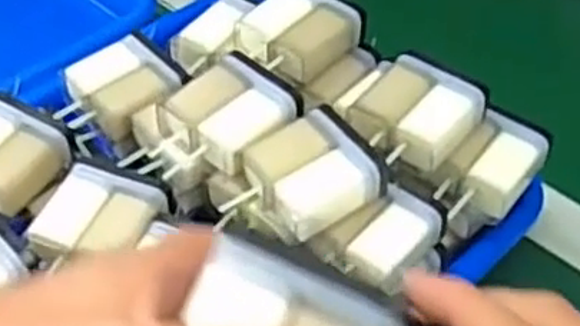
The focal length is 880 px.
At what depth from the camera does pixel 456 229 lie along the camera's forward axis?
0.426 meters

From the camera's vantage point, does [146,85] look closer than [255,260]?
No

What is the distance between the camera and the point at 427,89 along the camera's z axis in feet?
1.349

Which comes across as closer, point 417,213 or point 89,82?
point 417,213

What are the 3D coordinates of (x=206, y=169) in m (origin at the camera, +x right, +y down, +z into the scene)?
(-0.038, 0.003, 0.408)

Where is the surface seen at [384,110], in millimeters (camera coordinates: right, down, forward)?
(43, -24, 401)

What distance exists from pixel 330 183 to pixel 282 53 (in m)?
0.091

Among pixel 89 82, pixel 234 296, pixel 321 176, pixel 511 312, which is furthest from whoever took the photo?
pixel 89 82

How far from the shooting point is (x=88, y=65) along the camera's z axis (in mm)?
446

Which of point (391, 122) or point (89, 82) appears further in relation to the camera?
point (89, 82)

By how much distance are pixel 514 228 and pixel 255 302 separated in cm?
25.9

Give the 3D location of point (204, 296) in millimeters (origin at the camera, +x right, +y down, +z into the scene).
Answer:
(-21, 32, 214)

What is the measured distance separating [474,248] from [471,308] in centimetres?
18.7

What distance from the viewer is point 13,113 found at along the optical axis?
41.8cm

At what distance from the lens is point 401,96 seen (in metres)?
0.406

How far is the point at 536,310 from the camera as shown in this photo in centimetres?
24.8

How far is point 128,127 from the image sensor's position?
43.4 centimetres

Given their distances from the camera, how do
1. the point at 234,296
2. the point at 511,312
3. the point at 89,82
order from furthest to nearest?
the point at 89,82 > the point at 511,312 > the point at 234,296

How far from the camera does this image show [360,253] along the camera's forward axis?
37.6 cm

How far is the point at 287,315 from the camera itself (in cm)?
21.0

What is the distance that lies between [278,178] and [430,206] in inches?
2.78

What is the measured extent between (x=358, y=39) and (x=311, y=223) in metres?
0.123

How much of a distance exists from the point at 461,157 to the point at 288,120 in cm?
8.3
